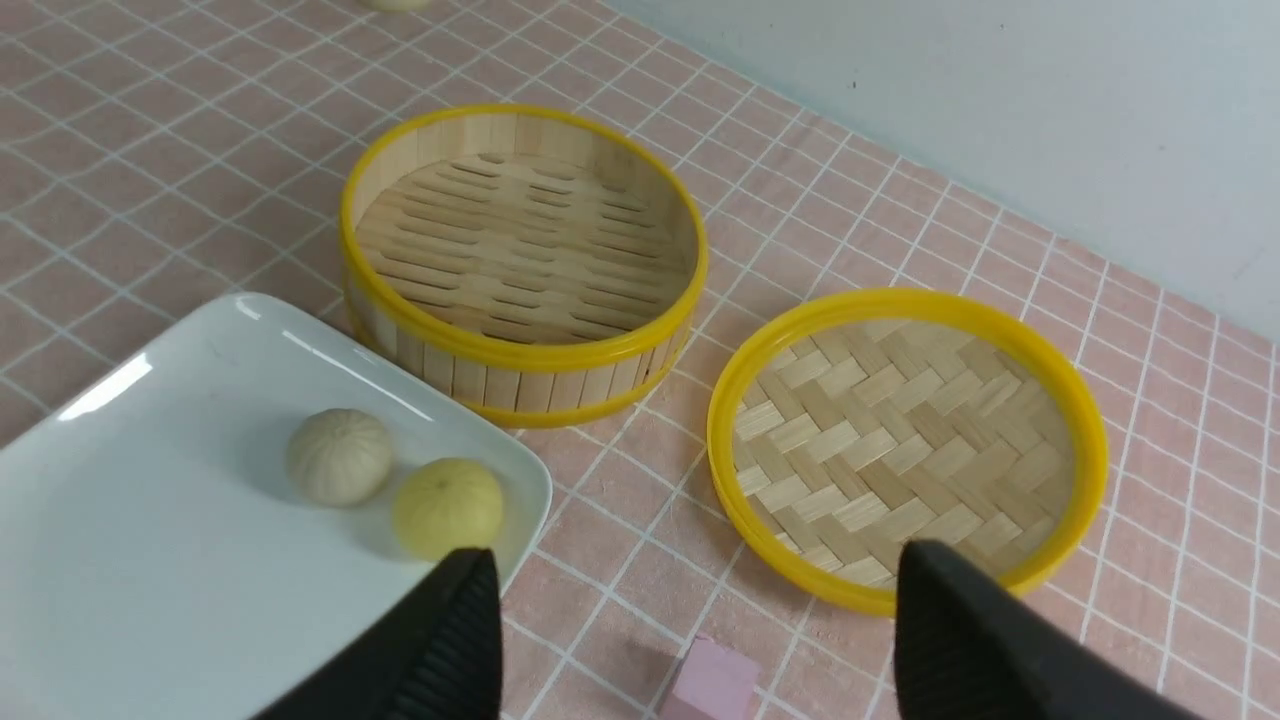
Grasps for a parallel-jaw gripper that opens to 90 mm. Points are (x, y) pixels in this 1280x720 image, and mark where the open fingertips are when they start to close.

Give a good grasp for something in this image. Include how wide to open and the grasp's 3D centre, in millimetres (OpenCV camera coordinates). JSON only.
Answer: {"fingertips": [[267, 482], [413, 462]], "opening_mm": 73, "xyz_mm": [-168, 51, 481]}

